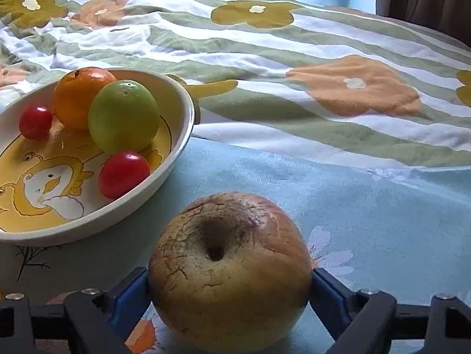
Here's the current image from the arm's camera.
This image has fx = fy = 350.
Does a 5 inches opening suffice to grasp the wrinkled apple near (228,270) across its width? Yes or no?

Yes

